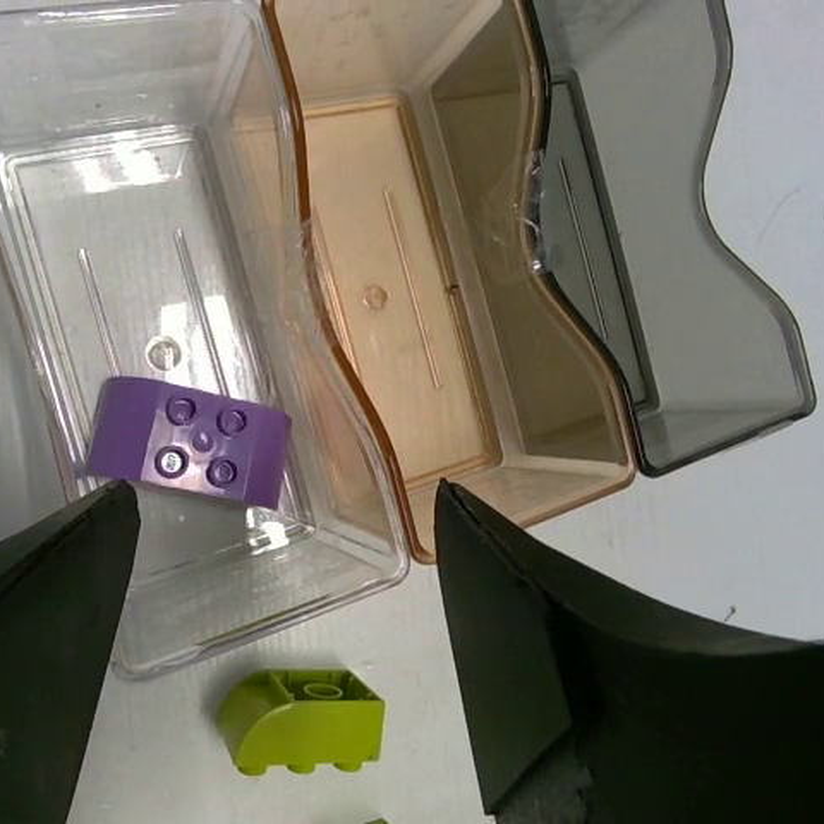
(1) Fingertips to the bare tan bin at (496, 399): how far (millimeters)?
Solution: I estimate 142 millimetres.
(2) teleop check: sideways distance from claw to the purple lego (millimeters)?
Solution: Roughly 38 millimetres left.
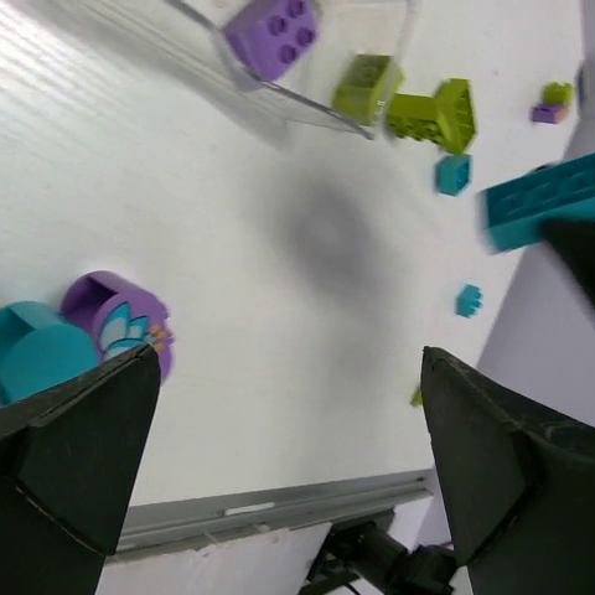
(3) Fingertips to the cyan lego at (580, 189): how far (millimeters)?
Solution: I estimate 171 millimetres.
